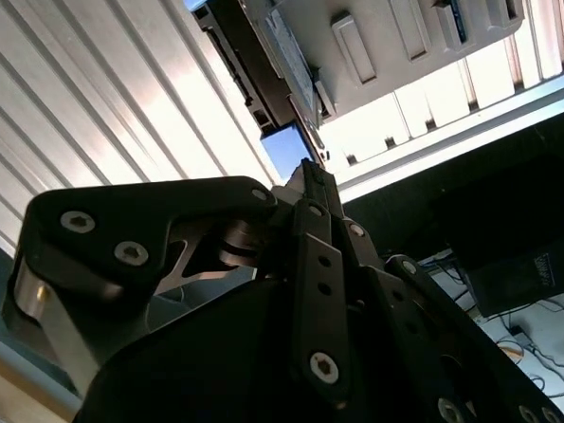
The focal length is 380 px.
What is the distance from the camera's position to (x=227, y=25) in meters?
0.170

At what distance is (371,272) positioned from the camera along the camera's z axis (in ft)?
0.322

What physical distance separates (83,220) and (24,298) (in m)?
0.021

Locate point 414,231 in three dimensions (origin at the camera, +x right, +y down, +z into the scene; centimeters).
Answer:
(48.0, 7.4, 135.1)

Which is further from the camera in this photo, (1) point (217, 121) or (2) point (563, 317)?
(2) point (563, 317)

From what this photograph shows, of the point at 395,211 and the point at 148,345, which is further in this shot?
the point at 395,211

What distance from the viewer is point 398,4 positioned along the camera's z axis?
0.925 feet

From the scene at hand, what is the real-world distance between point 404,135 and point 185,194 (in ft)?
0.982

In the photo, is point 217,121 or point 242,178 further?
point 217,121

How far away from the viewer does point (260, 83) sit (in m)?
0.183

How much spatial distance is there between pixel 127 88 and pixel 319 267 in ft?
1.044

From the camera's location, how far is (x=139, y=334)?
0.072 m

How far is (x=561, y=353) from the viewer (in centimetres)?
142.4

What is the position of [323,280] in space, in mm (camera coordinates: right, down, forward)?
(10, 16, 86)

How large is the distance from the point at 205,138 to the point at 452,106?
9.13 inches

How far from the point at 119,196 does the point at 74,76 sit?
31.5 cm

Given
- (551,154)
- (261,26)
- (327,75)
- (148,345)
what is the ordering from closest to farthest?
(148,345) < (261,26) < (327,75) < (551,154)

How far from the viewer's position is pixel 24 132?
14.44 inches

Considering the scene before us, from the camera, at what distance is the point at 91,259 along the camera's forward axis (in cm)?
6.9

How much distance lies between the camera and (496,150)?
1178mm

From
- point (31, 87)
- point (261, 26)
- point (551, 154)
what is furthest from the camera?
point (551, 154)

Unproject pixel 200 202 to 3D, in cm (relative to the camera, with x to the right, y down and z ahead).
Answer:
(-2.1, -0.2, 9.8)

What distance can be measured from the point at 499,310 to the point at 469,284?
0.506ft
